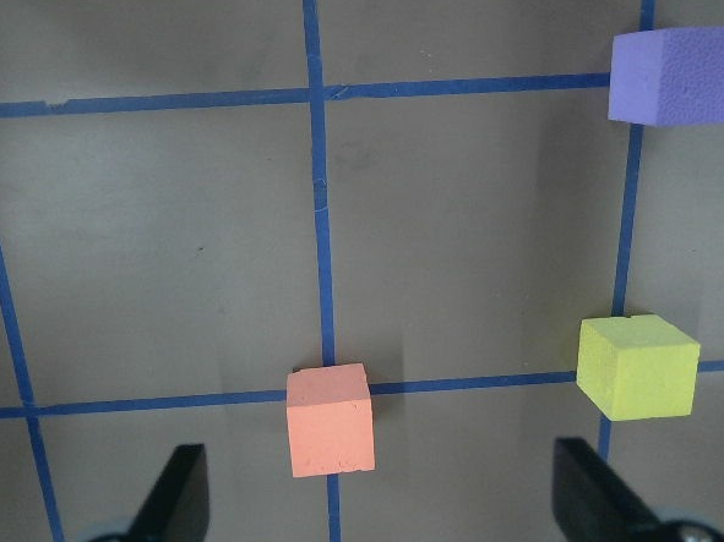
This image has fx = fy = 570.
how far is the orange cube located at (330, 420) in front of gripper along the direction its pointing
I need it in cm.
23.8 centimetres from the fingertips.
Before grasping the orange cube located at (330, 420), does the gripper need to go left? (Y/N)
Y.
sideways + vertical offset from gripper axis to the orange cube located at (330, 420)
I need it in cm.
Shift 1.6 centimetres to the left and 9.2 centimetres down.
